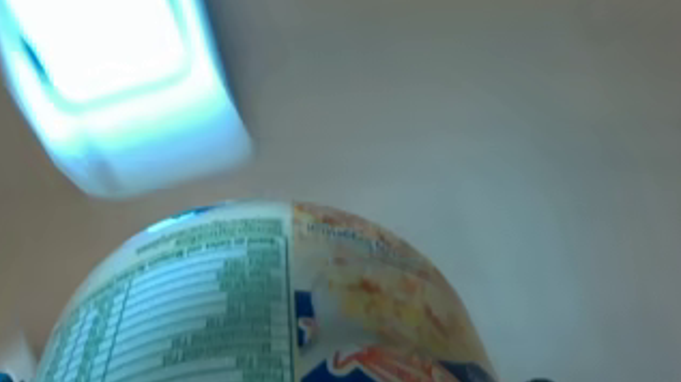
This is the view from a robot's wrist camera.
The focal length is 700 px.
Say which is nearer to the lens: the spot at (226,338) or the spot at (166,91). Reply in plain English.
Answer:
The spot at (226,338) is in front.
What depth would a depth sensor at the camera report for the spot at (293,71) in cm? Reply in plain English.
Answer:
I'd estimate 34.6 centimetres.
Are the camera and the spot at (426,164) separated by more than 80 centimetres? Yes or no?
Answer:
no
